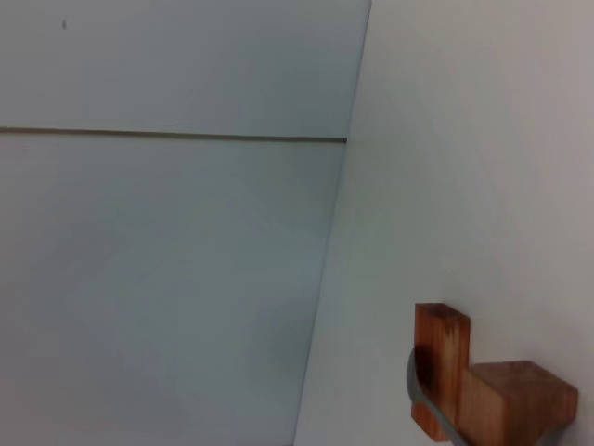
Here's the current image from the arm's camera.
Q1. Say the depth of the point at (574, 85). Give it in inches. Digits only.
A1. 8.0

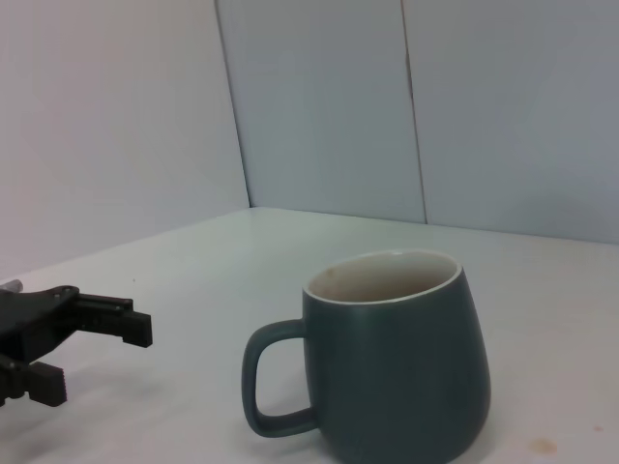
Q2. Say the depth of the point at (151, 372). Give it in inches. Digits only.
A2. 16.9

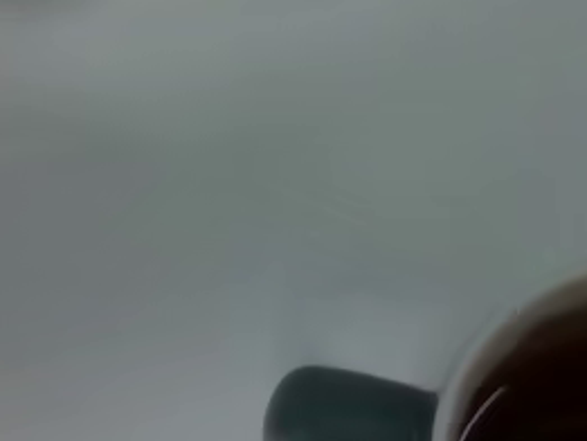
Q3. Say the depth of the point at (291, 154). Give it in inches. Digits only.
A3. 14.3

